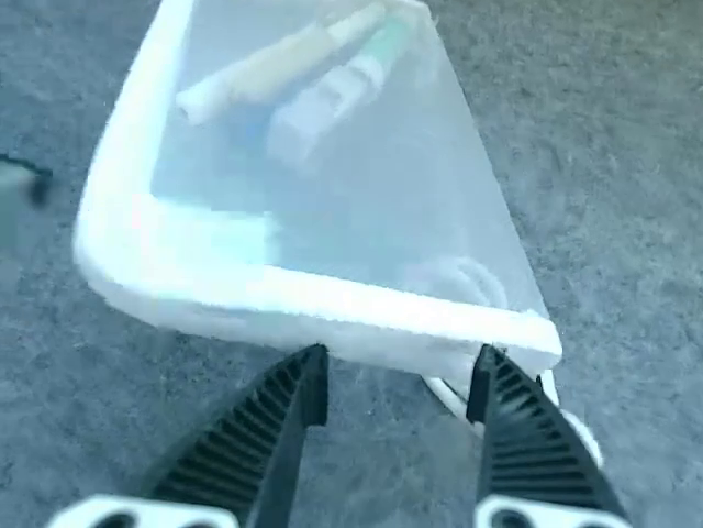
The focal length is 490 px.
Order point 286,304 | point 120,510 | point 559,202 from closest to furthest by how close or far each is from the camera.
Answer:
point 120,510 → point 286,304 → point 559,202

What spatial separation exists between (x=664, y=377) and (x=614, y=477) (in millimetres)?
48

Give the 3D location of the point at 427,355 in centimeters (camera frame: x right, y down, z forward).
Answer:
(1.6, 2.3, 12.4)

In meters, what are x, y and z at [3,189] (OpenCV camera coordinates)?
(-0.164, -0.034, 0.224)

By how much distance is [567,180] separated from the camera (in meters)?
0.243

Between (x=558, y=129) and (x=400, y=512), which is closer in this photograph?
(x=400, y=512)

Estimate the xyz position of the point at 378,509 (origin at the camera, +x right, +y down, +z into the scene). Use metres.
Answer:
(0.005, 0.087, 0.177)

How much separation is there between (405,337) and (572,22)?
10.25 inches

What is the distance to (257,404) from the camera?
9.7 centimetres

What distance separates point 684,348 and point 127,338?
230 mm

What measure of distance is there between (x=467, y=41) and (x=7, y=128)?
9.56 inches

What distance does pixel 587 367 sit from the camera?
0.668 ft

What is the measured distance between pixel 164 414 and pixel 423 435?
9.8 centimetres

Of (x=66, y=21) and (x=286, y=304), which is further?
(x=66, y=21)

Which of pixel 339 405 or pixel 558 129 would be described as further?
pixel 558 129

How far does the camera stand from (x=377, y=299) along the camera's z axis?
0.125m

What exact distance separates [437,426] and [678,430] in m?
0.096

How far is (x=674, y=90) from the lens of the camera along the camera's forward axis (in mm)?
274

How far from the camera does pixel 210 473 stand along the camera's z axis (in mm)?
81

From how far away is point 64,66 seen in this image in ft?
0.850

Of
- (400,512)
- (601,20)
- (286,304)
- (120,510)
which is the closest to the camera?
(120,510)

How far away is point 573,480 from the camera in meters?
0.078

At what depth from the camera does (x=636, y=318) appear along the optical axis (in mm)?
214
